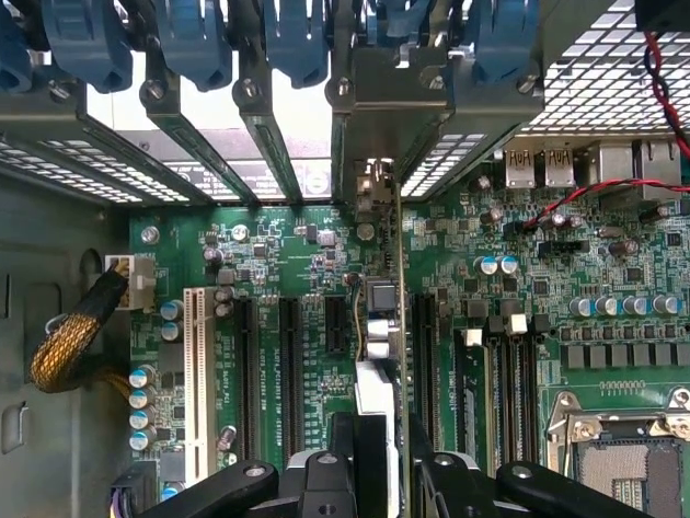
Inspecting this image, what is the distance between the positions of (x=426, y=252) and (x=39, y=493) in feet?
0.58

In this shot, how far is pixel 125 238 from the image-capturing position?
0.667 feet

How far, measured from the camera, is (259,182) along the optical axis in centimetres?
20.4

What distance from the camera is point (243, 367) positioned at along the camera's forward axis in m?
0.20

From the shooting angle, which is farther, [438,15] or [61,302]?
[61,302]

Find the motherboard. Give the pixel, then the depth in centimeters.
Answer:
(289, 272), 20.2 centimeters

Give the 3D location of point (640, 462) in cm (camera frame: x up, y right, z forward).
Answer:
(-9.6, 13.8, 19.9)

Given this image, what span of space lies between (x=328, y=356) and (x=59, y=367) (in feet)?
0.35

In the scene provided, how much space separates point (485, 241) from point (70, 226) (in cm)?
17.9

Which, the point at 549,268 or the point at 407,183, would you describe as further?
the point at 549,268

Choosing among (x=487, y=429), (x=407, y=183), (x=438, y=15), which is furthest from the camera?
(x=487, y=429)

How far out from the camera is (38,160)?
12.2cm

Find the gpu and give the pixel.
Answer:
(386, 315)

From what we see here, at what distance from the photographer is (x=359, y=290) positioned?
201 mm

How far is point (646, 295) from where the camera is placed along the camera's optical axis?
0.675ft

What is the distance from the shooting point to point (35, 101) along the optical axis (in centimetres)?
9.2

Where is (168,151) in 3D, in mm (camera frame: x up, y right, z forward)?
(51, -84, 204)

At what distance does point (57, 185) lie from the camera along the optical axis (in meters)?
0.15

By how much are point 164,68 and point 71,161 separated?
0.176 feet
